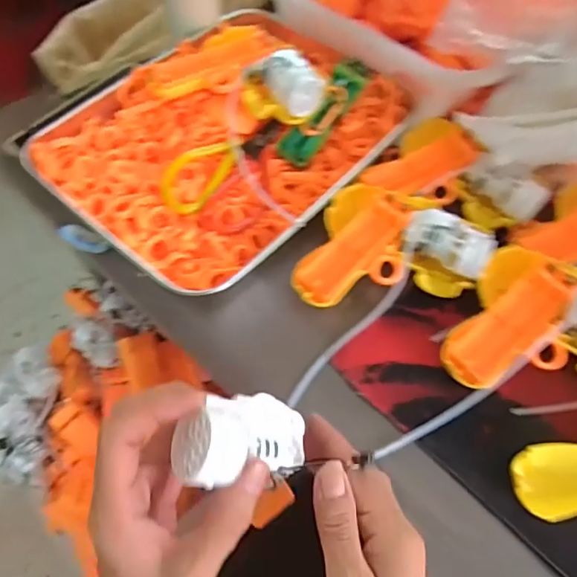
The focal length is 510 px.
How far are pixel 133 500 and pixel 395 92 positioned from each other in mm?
422

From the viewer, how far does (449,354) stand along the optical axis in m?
0.376

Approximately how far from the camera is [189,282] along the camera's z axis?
39.4 cm

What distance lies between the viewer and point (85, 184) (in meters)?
0.443

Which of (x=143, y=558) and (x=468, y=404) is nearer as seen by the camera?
(x=143, y=558)

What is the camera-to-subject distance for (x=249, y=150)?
1.495 ft

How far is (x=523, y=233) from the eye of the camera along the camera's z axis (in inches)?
17.67

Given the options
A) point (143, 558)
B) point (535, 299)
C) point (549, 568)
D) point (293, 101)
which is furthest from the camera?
point (293, 101)

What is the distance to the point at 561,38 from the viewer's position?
508mm

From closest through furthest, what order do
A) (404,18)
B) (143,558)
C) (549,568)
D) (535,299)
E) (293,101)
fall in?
(143,558) → (549,568) → (535,299) → (293,101) → (404,18)

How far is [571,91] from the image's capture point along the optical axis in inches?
17.25

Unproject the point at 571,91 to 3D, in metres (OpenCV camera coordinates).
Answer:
(0.244, -0.170, 0.438)

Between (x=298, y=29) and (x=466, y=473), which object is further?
(x=298, y=29)

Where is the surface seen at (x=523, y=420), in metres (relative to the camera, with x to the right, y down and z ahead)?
(0.170, 0.096, 0.369)

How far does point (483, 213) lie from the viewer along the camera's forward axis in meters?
0.448

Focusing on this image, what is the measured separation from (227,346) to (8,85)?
160.0 cm

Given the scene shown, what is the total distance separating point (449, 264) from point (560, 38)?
292 mm

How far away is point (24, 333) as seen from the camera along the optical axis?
1196mm

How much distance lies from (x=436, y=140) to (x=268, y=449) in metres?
0.339

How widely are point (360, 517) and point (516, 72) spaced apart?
399 mm

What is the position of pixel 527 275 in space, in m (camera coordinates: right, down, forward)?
(0.184, -0.010, 0.391)

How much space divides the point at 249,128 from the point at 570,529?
0.389 meters

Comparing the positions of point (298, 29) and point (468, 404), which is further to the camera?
point (298, 29)
